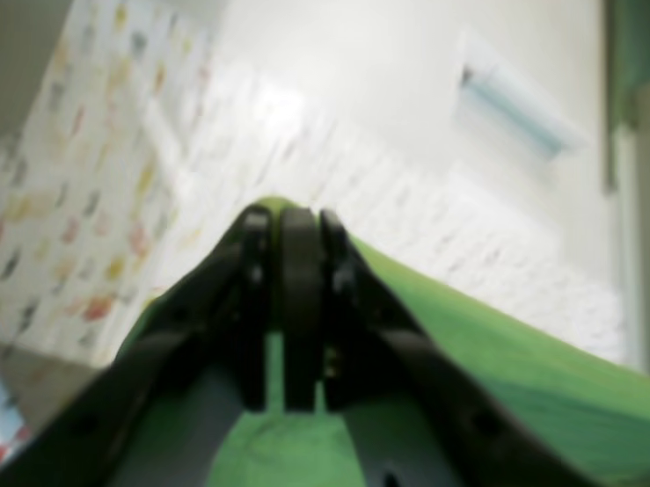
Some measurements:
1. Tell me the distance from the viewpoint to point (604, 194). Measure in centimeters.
I'd estimate 83.3 centimeters.
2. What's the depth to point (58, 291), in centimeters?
About 32.0 centimeters.
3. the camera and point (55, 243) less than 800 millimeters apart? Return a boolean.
True
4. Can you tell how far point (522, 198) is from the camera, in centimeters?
Looks like 70.2 centimeters.
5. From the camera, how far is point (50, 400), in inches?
Depth: 11.7 inches.
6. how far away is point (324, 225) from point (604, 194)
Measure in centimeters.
That's roughly 85.7 centimeters.
